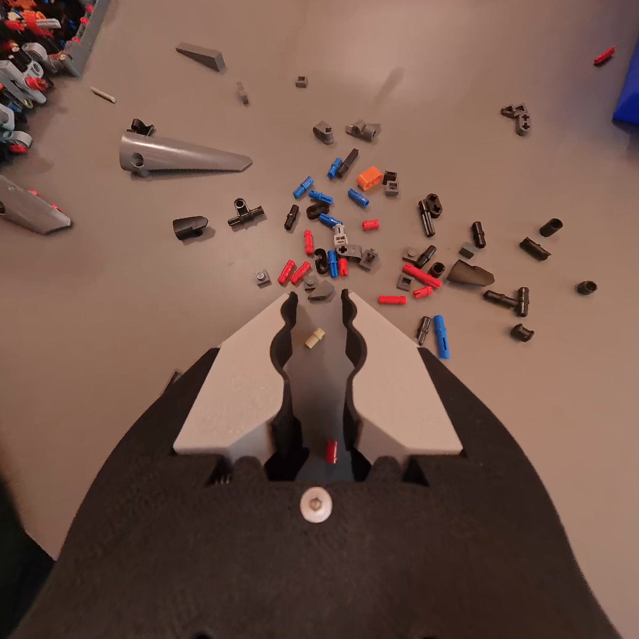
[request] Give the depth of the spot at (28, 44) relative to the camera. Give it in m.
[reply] The camera is 0.201 meters from the spot at (28, 44).
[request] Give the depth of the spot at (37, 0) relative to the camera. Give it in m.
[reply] The camera is 0.213 meters from the spot at (37, 0).
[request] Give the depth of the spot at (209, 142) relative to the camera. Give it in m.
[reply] The camera is 0.196 meters from the spot at (209, 142).
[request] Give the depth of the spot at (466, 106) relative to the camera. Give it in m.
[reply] The camera is 0.190 meters from the spot at (466, 106).
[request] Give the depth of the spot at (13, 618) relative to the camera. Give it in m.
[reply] The camera is 0.126 meters from the spot at (13, 618).
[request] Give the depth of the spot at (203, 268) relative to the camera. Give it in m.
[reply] The camera is 0.169 meters from the spot at (203, 268).
